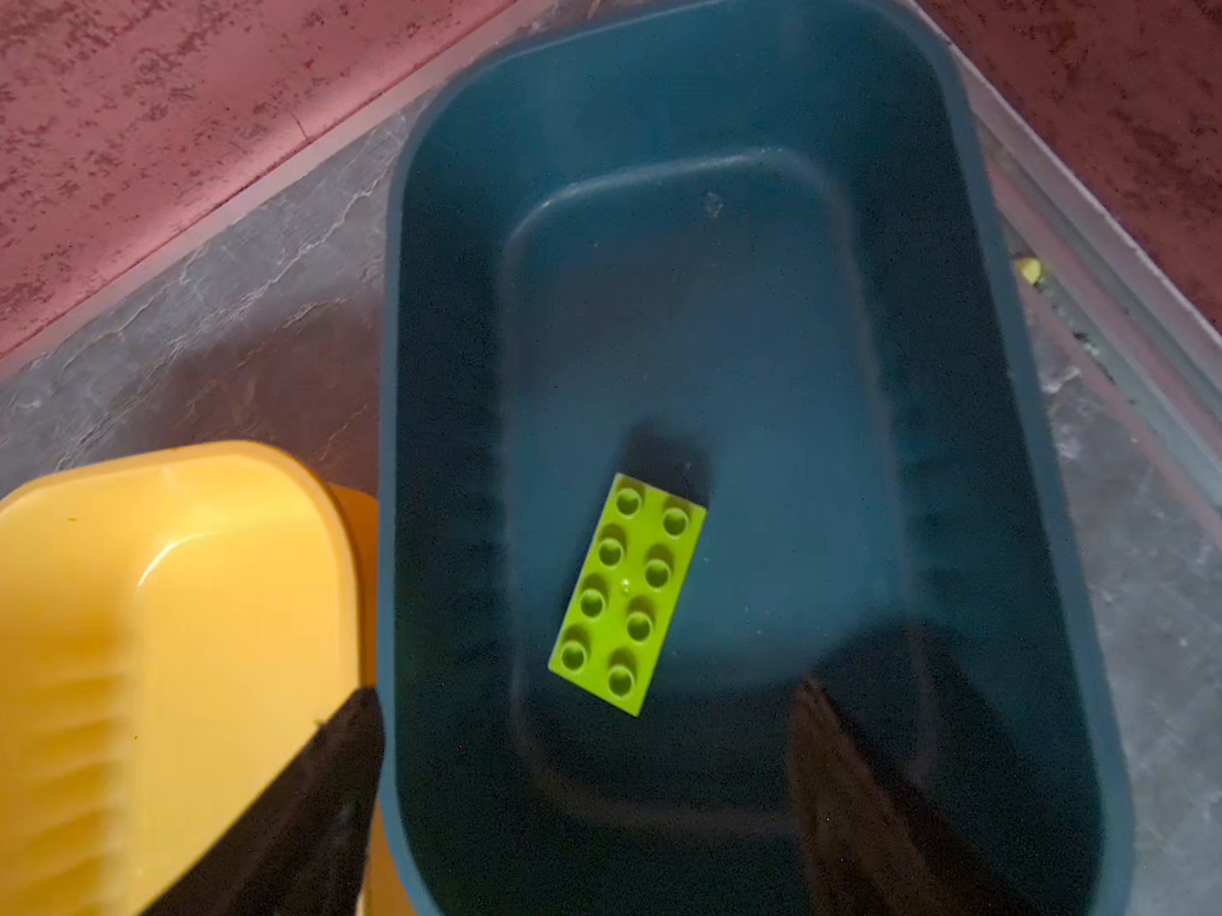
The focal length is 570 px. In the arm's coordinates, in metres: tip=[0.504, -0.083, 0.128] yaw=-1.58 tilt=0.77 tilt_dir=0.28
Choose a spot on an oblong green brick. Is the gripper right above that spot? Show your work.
Oblong green brick: at (626, 594)
Going straight down, the gripper lands at: (644, 652)
Gap right in the image ≈ -0.005 m
Gap up in the image ≈ 0.016 m
Image right, in the arm's axes = (cos(yaw), sin(yaw)) = (cos(-1.58), sin(-1.58)) = (-0.009, -1.000)
Image up, in the arm's axes = (-sin(yaw), cos(yaw)) = (1.000, -0.009)
Move = gap right × image right + gap up × image up = -0.005 × (-0.009, -1.000) + 0.016 × (1.000, -0.009) = (0.016, 0.005) m
Target = tip + move = (0.504, -0.083) + (0.016, 0.005) = (0.520, -0.078) m
Length of the move = √(0.016² + 0.005²) = 0.017 m
Lined up (within 0.02 m)? 0.017 < 0.02, so yes
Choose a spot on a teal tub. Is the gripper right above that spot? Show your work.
Teal tub: at (1004, 350)
Going straight down, the gripper lands at: (644, 652)
Gap right in the image ≈ 0.091 m
Gap up in the image ≈ 0.068 m
Image right, in the arm's axes = (cos(yaw), sin(yaw)) = (cos(-1.58), sin(-1.58)) = (-0.009, -1.000)
Image up, in the arm's axes = (-sin(yaw), cos(yaw)) = (1.000, -0.009)
Move = gap right × image right + gap up × image up = 0.091 × (-0.009, -1.000) + 0.068 × (1.000, -0.009) = (0.067, -0.092) m
Target = tip + move = (0.504, -0.083) + (0.067, -0.092) = (0.571, -0.175) m
Length of the move = √(0.067² + (-0.092)²) = 0.114 m
Lined up (within 0.02 m)? 0.114 ≥ 0.02, so no
